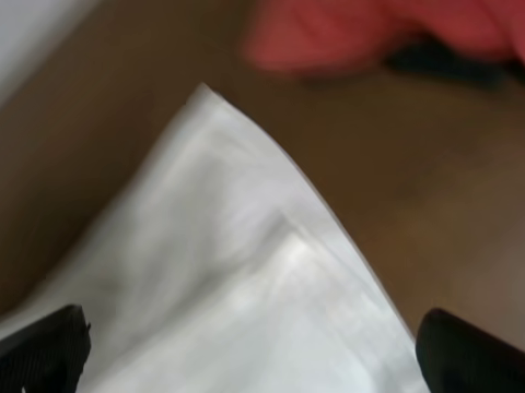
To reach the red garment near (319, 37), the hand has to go right.
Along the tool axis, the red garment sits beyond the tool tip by 0.255 m.
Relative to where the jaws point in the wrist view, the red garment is 0.069 m up.
